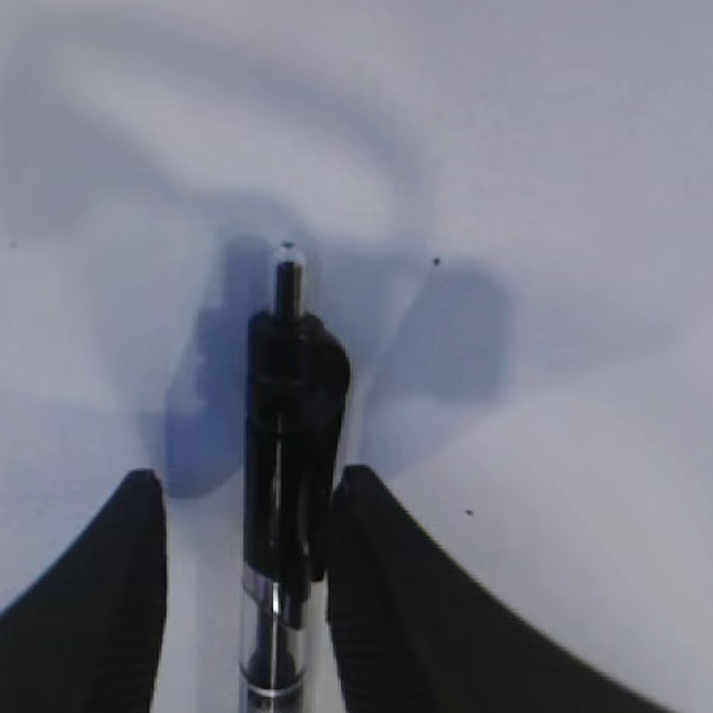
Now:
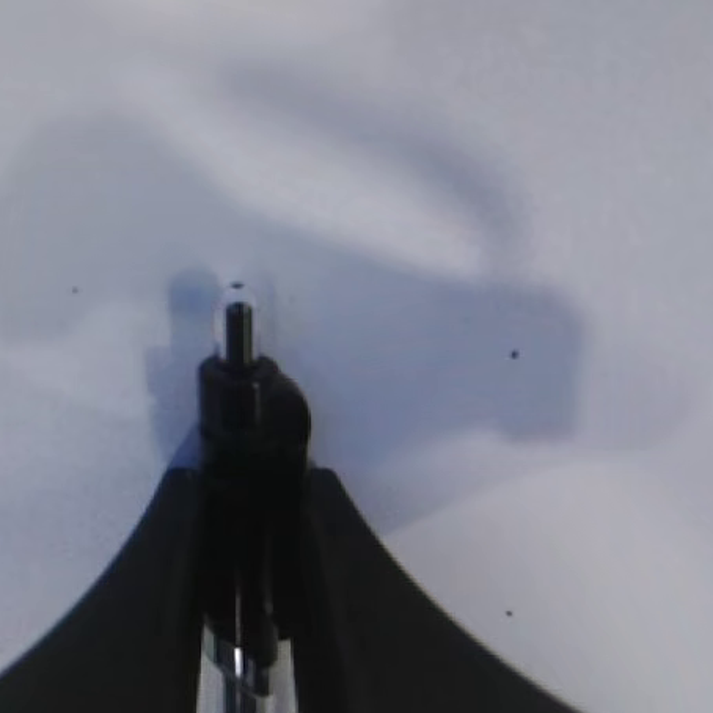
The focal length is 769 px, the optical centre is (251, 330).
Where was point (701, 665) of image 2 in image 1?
[664, 548]
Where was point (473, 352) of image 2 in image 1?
[399, 264]
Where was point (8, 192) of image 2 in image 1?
out of view
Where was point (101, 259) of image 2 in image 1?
[35, 211]
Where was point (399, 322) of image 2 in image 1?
[325, 242]
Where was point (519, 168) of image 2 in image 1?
[417, 81]
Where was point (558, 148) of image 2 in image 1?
[451, 57]
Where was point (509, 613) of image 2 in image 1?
[470, 512]
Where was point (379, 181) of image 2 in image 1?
[286, 108]
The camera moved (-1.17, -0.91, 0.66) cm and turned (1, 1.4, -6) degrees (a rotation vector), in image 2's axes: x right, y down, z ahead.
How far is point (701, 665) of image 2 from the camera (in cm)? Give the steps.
Match in image 1: (664, 548)
Lens distortion: small
Corrected for the turn = (664, 548) rotated by (-1, -1.4, 6) degrees = (617, 601)
Shift in x = 617 − 701 = -84 px
Pixels from centre = 617 − 251 = 366 px
Depth = (focal length × move right − pixels from centre × move ahead) ÷ shift = (769 × (-1.17) − 366 × 0.66) ÷ (-84) = (-899.73 − 241.56) ÷ (-84) = -1141.29 ÷ (-84) = 13.6 cm
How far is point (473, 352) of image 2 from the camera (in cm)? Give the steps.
Match in image 1: (399, 264)
Lens distortion: small
Corrected for the turn = (399, 264) rotated by (-1, -1.4, 6) degrees = (385, 292)
Shift in x = 385 − 473 = -88 px
Pixels from centre = 385 − 251 = 134 px
Depth = (focal length × move right − pixels from centre × move ahead) ÷ shift = (769 × (-1.17) − 134 × 0.66) ÷ (-88) = (-899.73 − 88.44) ÷ (-88) = -988.17 ÷ (-88) = 11.2 cm
